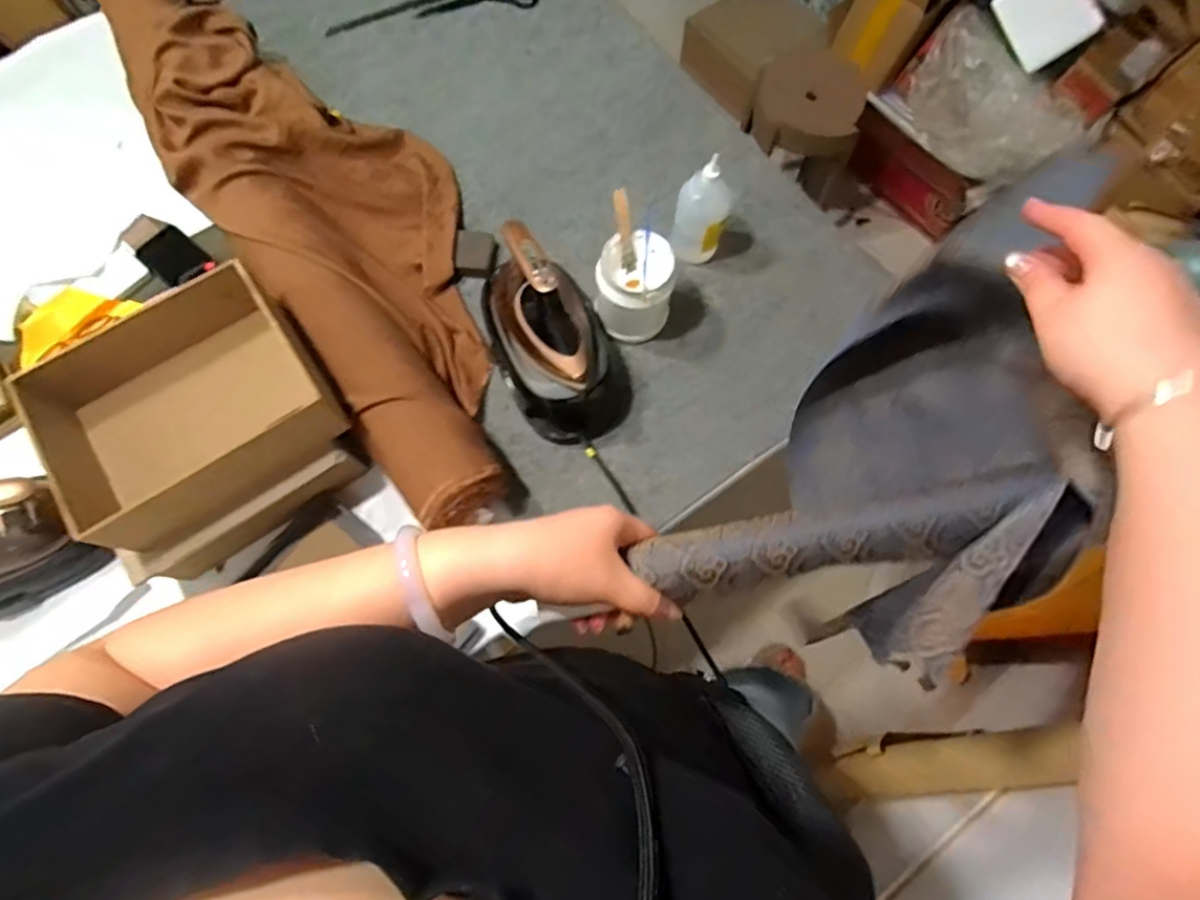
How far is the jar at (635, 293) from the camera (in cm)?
89.8
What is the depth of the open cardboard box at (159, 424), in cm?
74.4
